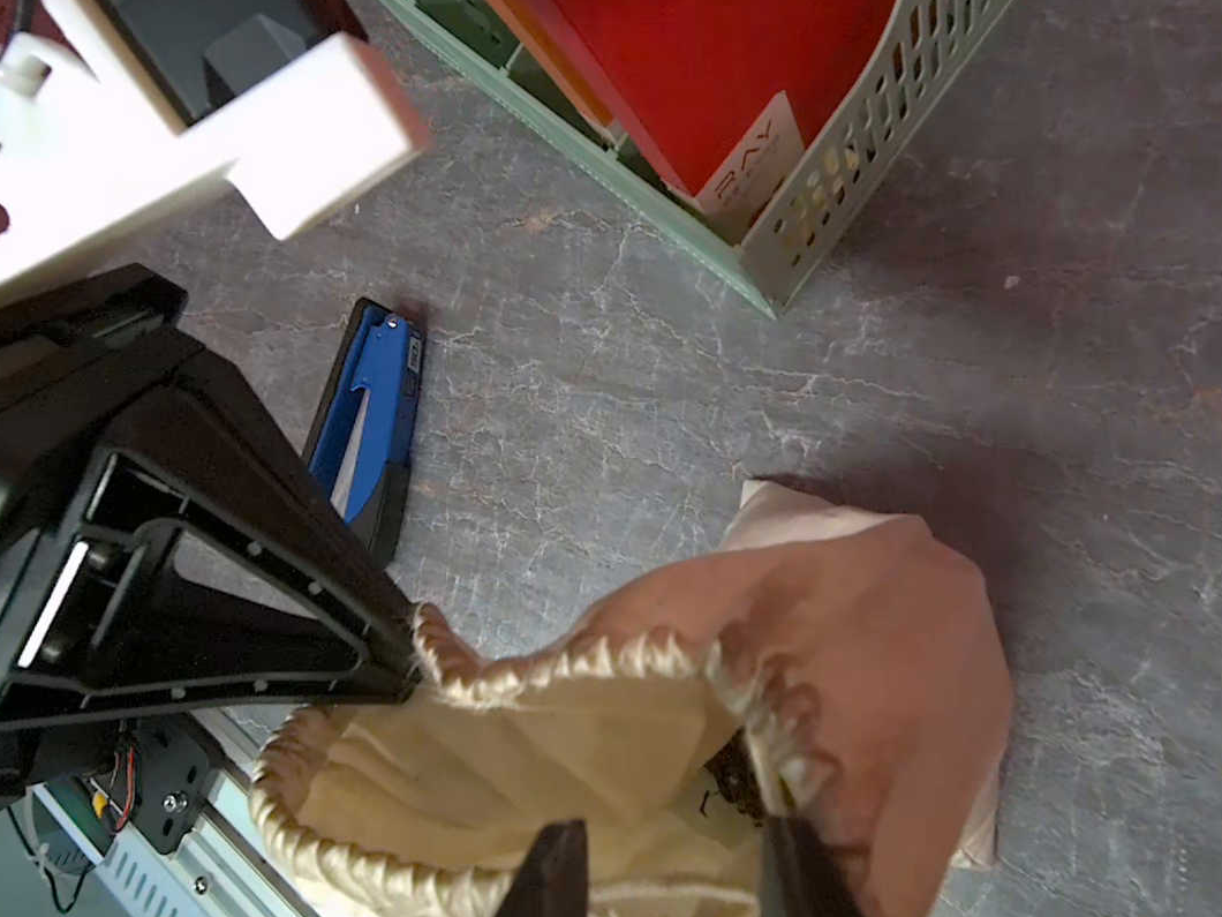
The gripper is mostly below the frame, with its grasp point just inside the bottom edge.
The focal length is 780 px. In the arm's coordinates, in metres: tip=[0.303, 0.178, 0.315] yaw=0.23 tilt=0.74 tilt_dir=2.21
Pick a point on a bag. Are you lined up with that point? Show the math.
Bag: at (366, 811)
Where the gripper would land if lowered straight down: (882, 671)
Error right in the picture ≈ -0.080 m
Error up in the picture ≈ -0.010 m
Picture right, in the arm's axes = (cos(yaw), sin(yaw)) = (cos(0.23), sin(0.23)) = (0.974, 0.228)
Picture up, in the arm's axes = (-sin(yaw), cos(yaw)) = (-0.228, 0.974)
Move = error right × picture right + error up × picture up = -0.080 × (0.974, 0.228) + (-0.010) × (-0.228, 0.974) = (-0.076, -0.028) m
Goal = tip + move = (0.303, 0.178) + (-0.076, -0.028) = (0.227, 0.150) m
Length of the move = √((-0.076)² + (-0.028)²) = 0.081 m
Lined up (within 0.02 m)? 0.081 ≥ 0.02, so no
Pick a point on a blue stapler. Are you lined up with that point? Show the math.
Blue stapler: at (366, 418)
Where the gripper would land if lowered straight down: (882, 671)
Error right in the picture ≈ -0.293 m
Error up in the picture ≈ 0.129 m
Picture right, in the arm's axes = (cos(yaw), sin(yaw)) = (cos(0.23), sin(0.23)) = (0.974, 0.228)
Picture up, in the arm's axes = (-sin(yaw), cos(yaw)) = (-0.228, 0.974)
Move = error right × picture right + error up × picture up = -0.293 × (0.974, 0.228) + 0.129 × (-0.228, 0.974) = (-0.315, 0.059) m
Goal = tip + move = (0.303, 0.178) + (-0.315, 0.059) = (-0.012, 0.237) m
Length of the move = √((-0.315)² + 0.059²) = 0.320 m
Lined up (within 0.02 m)? 0.320 ≥ 0.02, so no
